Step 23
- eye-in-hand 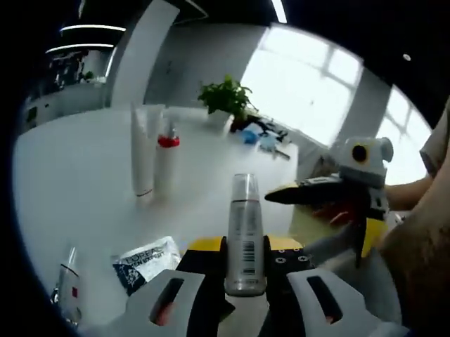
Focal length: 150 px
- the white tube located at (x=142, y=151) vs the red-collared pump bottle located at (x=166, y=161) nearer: The white tube.
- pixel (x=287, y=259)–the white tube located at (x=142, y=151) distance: 22.7cm.
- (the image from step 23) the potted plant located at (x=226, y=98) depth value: 85.0cm.
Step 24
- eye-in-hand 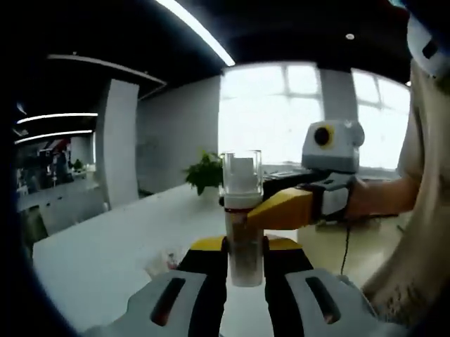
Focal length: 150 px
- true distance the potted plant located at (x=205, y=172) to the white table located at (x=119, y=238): 68.7cm.
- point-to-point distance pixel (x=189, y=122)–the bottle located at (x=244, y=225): 277.6cm.
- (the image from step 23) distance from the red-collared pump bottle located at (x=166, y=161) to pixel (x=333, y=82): 245.1cm.
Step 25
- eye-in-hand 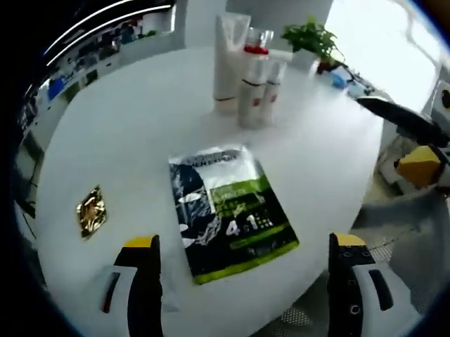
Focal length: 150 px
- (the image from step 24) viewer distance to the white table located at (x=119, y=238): 48.5cm.
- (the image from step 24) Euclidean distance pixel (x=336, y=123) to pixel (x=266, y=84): 240.1cm.
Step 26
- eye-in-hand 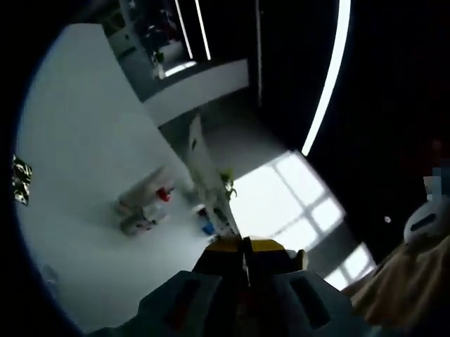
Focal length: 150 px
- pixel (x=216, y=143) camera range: 291.3cm.
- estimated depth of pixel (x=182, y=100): 239.9cm.
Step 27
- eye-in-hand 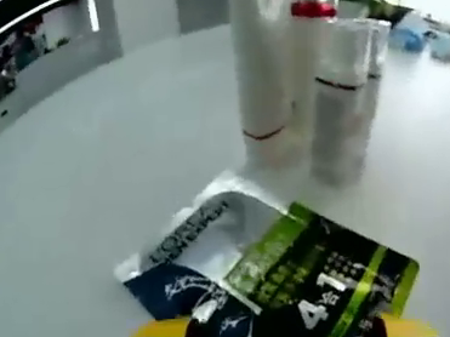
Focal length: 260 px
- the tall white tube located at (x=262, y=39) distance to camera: 13.3cm.
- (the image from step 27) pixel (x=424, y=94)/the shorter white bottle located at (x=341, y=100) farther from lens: Pixel (x=424, y=94).
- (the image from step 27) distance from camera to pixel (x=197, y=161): 23.6cm.
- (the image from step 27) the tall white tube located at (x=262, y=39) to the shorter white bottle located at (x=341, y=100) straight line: 5.7cm.
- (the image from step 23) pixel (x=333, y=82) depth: 161.6cm.
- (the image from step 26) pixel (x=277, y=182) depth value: 258.8cm.
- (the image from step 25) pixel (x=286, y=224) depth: 15.9cm.
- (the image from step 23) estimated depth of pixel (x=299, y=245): 8.4cm.
